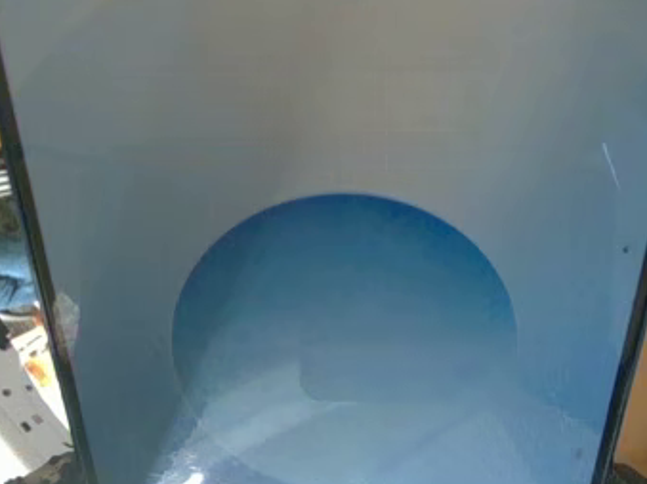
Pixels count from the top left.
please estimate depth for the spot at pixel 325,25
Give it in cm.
6.6
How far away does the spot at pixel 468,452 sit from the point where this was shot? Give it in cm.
8.4
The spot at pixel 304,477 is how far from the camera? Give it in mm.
87
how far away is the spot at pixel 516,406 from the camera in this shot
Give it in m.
0.081
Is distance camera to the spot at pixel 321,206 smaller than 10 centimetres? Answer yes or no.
Yes.
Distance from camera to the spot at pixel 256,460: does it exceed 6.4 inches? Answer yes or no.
No.
